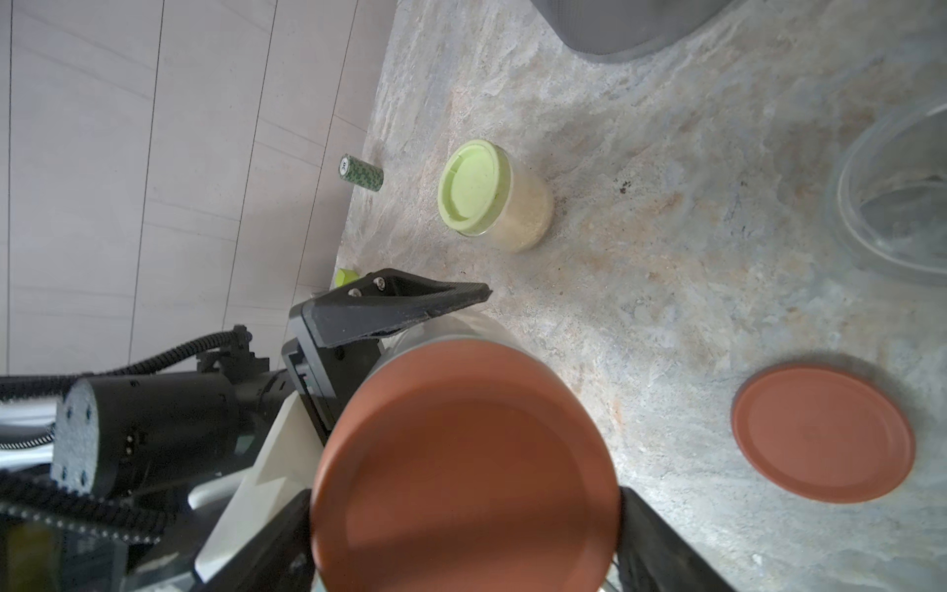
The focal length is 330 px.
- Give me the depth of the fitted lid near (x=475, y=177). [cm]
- 31.6 centimeters
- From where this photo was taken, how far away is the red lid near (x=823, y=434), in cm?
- 22.2 centimeters
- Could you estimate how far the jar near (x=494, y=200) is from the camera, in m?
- 0.300 meters
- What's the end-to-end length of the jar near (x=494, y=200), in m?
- 0.125 meters
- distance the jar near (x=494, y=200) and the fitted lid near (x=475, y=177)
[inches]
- 1.4 inches
